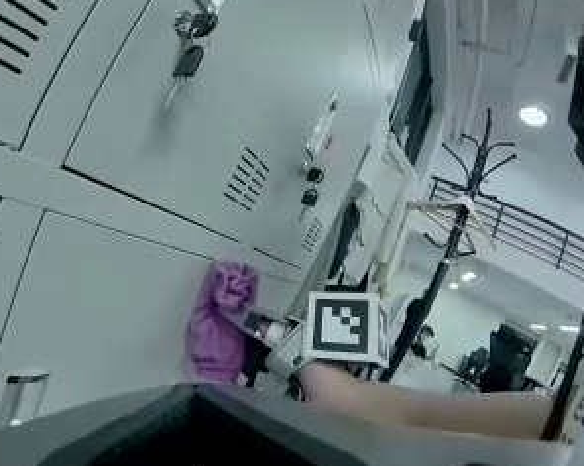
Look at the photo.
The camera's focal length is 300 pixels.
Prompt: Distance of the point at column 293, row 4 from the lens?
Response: 308 mm

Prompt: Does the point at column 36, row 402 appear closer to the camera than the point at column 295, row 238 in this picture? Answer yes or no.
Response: yes

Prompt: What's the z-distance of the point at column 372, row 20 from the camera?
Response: 523 mm

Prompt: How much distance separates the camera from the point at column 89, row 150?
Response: 167 mm

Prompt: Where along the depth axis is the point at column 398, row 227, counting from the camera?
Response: 1559 mm

